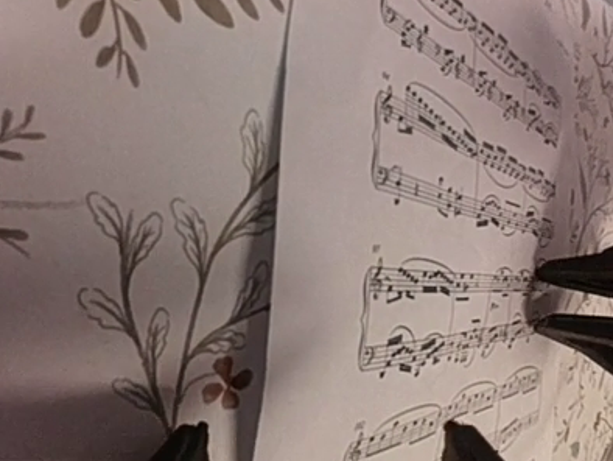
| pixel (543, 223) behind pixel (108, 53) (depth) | 5.6 in. |
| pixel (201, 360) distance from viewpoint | 4.1 in. |
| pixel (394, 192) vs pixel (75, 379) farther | Pixel (394, 192). |
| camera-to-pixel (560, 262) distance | 8.6 in. |
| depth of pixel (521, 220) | 8.2 in. |
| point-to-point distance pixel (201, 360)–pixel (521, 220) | 6.1 in. |
